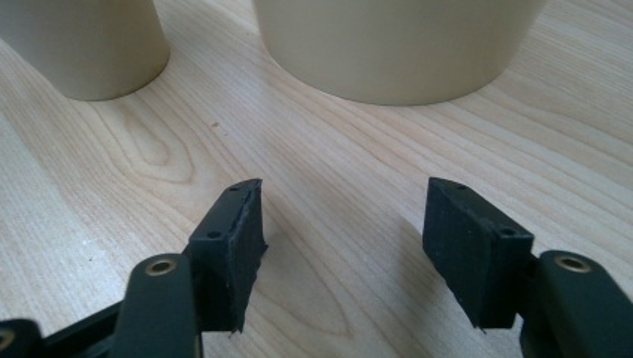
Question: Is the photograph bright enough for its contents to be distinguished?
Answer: Yes, the lighting is sufficient to distinguish the contents clearly.

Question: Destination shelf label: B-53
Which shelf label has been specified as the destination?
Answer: The specified destination shelf label is B-53.

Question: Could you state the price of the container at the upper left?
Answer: The photo cannot show that.

Question: How far apart are point column 569, row 203 and point column 239, row 108 in real space, point to point?
Answer: Approximately 132 mm

Question: Estimate depth: the point at column 82, row 45.
Answer: Approximately 119 mm

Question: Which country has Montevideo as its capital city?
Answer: Montevideo is the capital city of Uruguay.

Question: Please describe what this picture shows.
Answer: The picture shows the two black jaws of a gripper over a light surface with a wood-grain pattern, with two beige, rounded containers partly visible at the top.

